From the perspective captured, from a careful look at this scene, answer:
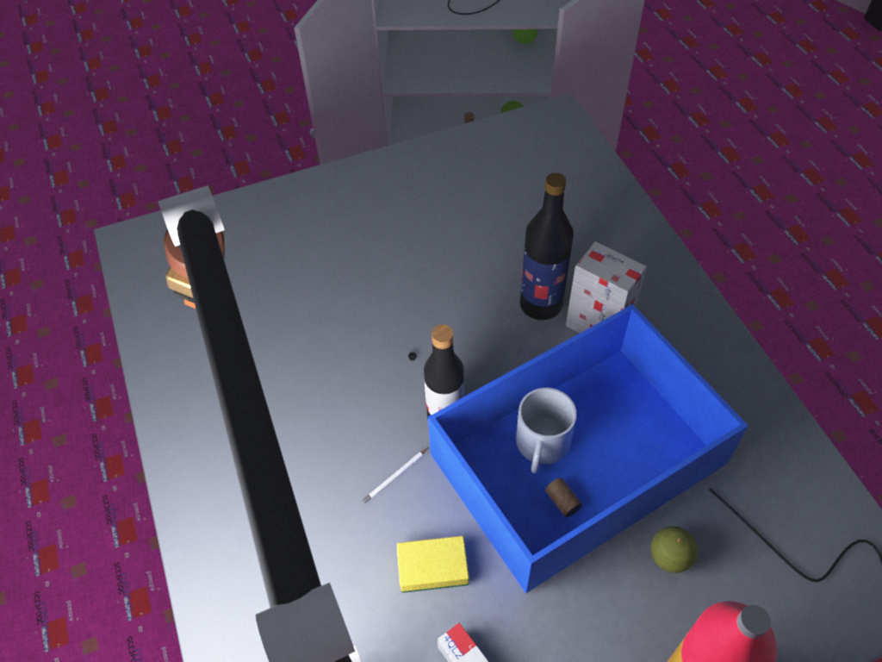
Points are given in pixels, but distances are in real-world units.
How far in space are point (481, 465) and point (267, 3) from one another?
8.573 ft

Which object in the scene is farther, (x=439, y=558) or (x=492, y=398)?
(x=492, y=398)

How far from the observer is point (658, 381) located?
4.520 feet

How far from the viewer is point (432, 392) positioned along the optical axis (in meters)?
1.277

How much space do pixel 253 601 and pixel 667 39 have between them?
266.7cm

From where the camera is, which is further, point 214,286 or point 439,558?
point 439,558

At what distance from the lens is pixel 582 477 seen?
131.0 cm

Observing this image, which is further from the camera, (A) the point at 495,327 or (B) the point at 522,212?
(B) the point at 522,212

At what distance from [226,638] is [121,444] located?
3.869ft

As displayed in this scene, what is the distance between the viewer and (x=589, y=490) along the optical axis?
4.255ft

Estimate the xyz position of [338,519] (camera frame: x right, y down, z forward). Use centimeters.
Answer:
(-15.5, 28.3, 128.3)

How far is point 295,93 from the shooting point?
3024mm

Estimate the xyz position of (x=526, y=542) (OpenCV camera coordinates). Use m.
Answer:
(0.126, 0.310, 1.252)

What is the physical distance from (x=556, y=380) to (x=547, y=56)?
1645 millimetres

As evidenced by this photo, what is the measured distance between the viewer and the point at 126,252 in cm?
160.2

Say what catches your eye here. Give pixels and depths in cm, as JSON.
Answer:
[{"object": "pen", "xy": [394, 476], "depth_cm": 131.4}, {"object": "box", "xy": [603, 286], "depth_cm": 134.0}]

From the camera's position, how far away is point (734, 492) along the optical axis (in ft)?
4.242

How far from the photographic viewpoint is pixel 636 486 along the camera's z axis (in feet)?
4.262
